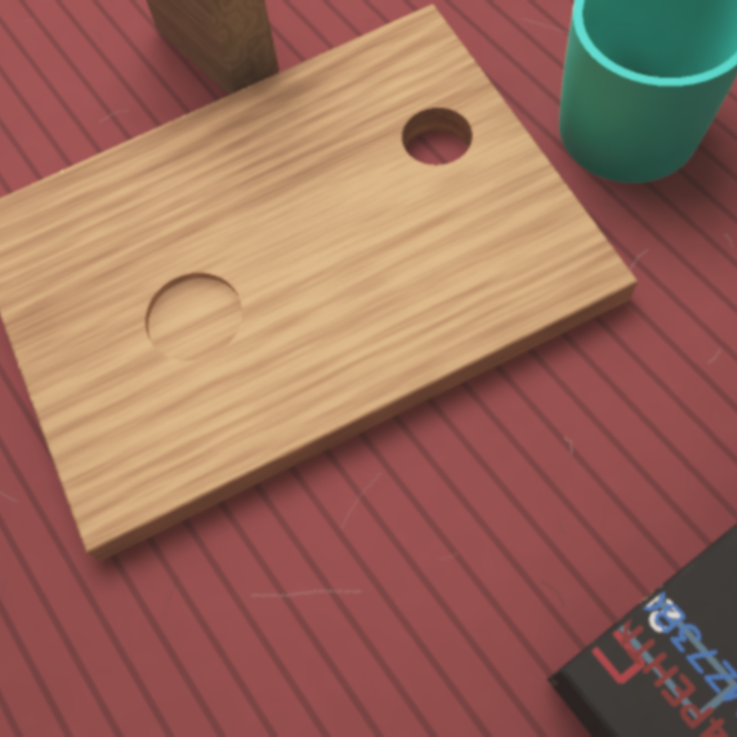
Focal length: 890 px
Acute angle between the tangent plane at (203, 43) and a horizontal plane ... 90°
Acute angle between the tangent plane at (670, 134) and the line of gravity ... 3°
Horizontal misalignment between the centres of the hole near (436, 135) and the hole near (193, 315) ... 88 millimetres
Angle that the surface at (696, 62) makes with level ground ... 86°
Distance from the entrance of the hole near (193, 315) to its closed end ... 3 millimetres
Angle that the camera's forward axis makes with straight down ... 23°
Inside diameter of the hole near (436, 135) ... 21 millimetres
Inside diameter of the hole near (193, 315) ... 27 millimetres
